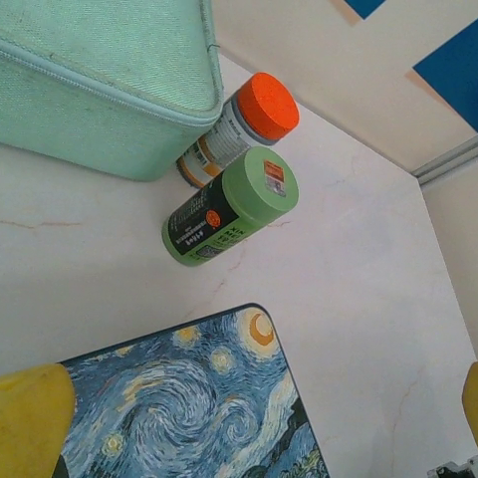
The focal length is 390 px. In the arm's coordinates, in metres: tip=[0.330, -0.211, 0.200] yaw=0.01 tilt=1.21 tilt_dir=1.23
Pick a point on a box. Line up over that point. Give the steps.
Box: at (200, 408)
Spot straight below the gripper: (92, 432)
Error right in the image ≈ 0.051 m
Error up in the image ≈ 0.015 m
Image right, in the arm's axes = (cos(yaw), sin(yaw)) = (cos(0.01), sin(0.01)) = (1.000, 0.010)
Image up, in the arm's axes = (-sin(yaw), cos(yaw)) = (-0.010, 1.000)
Move = error right × image right + error up × image up = 0.051 × (1.000, 0.010) + 0.015 × (-0.010, 1.000) = (0.051, 0.016) m
Goal = tip + move = (0.330, -0.211) + (0.051, 0.016) = (0.381, -0.195) m
Distance to move = √(0.051² + 0.016²) = 0.053 m
Lined up before the move (within 0.02 m)? 0.053 ≥ 0.02, so no
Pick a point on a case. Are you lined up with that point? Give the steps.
Case: at (71, 80)
Spot straight below the gripper: (92, 432)
Error right in the image ≈ -0.060 m
Error up in the image ≈ 0.167 m
Image right, in the arm's axes = (cos(yaw), sin(yaw)) = (cos(0.01), sin(0.01)) = (1.000, 0.010)
Image up, in the arm's axes = (-sin(yaw), cos(yaw)) = (-0.010, 1.000)
Move = error right × image right + error up × image up = -0.060 × (1.000, 0.010) + 0.167 × (-0.010, 1.000) = (-0.062, 0.166) m
Goal = tip + move = (0.330, -0.211) + (-0.062, 0.166) = (0.268, -0.045) m
Distance to move = √((-0.062)² + 0.166²) = 0.177 m
Lined up (within 0.02 m)? 0.177 ≥ 0.02, so no
